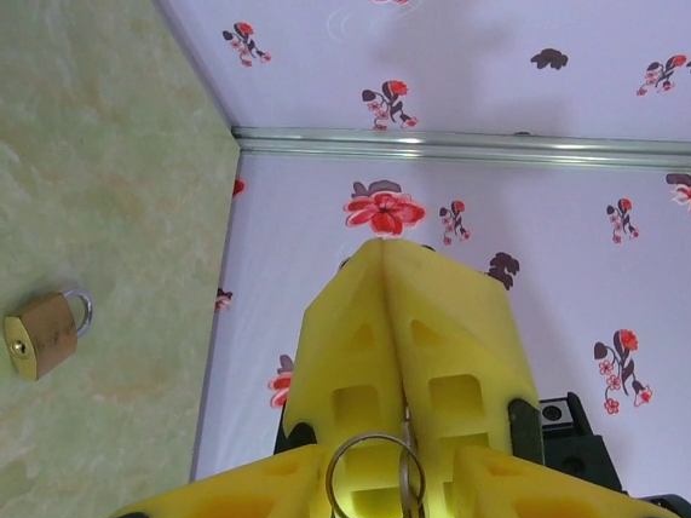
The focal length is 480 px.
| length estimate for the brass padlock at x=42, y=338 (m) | 0.073 |
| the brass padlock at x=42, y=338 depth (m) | 0.310 |
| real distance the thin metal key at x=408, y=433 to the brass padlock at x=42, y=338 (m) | 0.318 |
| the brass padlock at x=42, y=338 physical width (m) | 0.048 |
